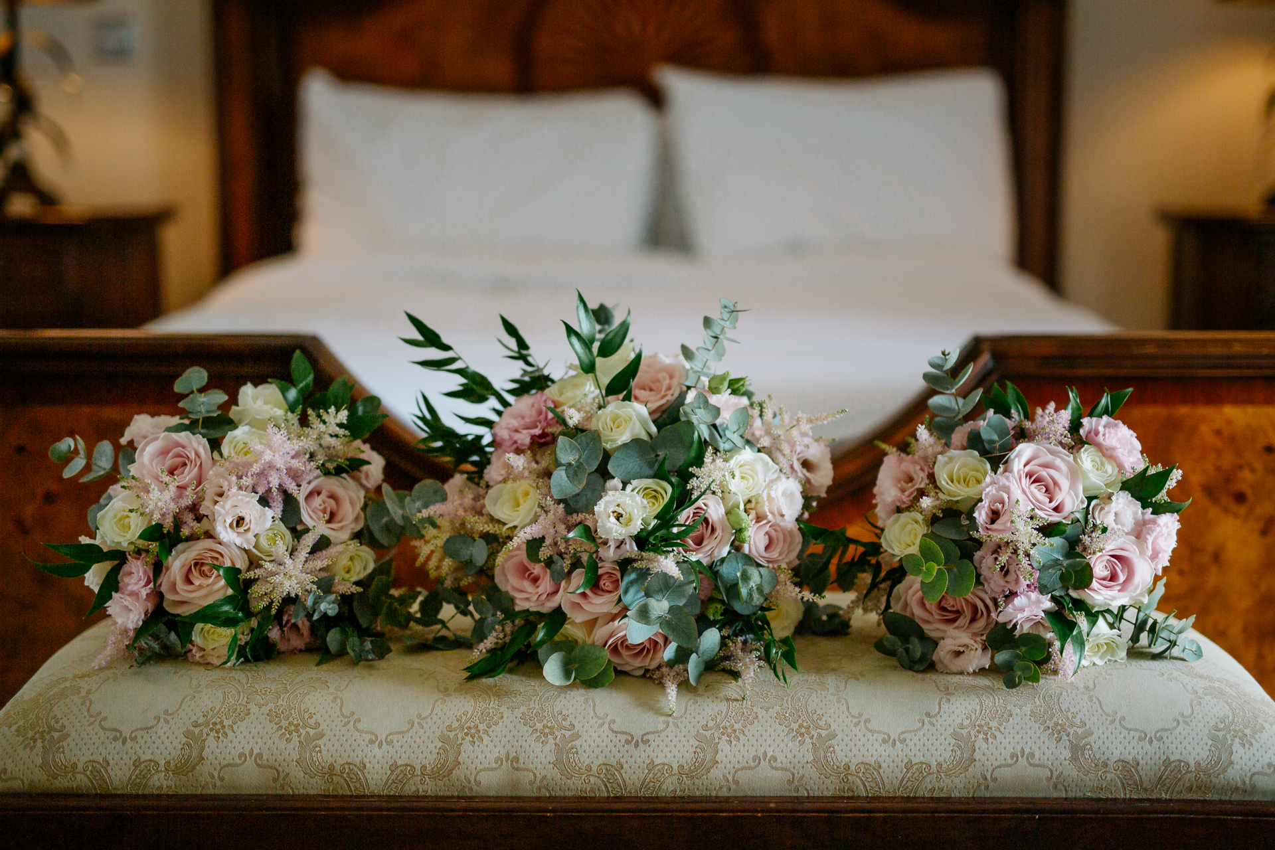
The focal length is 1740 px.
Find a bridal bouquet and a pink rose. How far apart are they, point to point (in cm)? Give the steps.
Bridal bouquet: pixel (627, 511), depth ≈ 125.2 cm
Pink rose: pixel (945, 609), depth ≈ 133.9 cm
Gap across the image ≈ 25.7 cm
Depth gap = 133.9 − 125.2 = 8.7 cm
Distance = √(gap across the image² + depth gap²) = √(25.7² + 8.7²) = 27.1 cm
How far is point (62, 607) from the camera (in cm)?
158.6
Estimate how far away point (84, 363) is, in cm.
155.4
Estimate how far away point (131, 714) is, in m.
1.290
